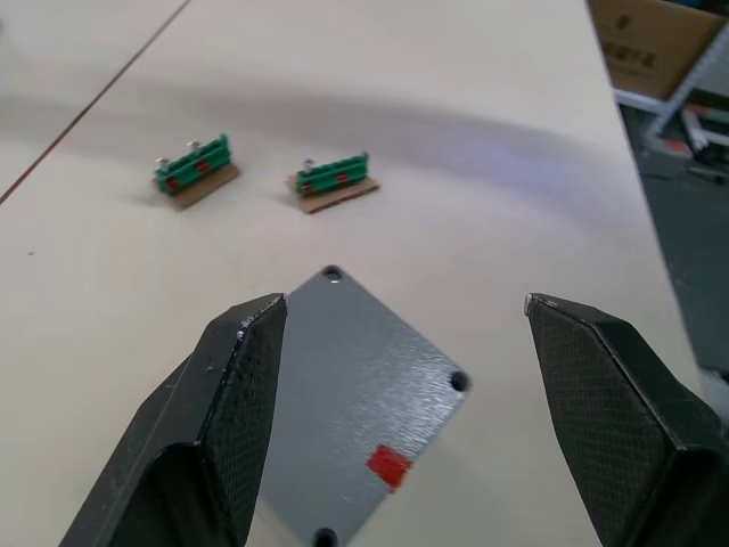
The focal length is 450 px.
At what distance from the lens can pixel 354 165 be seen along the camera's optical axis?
0.27 metres

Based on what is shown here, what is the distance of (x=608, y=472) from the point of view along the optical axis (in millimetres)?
67

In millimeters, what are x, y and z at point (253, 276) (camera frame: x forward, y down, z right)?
(236, 2, -59)

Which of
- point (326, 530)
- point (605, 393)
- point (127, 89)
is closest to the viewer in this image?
point (605, 393)

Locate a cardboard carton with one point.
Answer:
(662, 45)

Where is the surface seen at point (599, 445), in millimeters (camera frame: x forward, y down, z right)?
(70, 27, 37)

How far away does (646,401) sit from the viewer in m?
0.06

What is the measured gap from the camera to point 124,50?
33.7 cm

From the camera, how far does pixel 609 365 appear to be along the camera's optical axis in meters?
0.07

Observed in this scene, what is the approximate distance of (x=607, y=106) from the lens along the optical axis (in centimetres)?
40.1

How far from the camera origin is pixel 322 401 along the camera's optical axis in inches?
5.67

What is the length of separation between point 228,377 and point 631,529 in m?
0.06

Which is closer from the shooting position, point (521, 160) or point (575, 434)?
point (575, 434)

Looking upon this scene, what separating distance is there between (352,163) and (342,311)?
0.14 m

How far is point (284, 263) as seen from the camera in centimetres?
24.3

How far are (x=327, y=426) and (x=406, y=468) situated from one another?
0.03 metres

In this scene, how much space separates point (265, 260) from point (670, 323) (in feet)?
0.78

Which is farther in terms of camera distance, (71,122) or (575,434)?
(71,122)
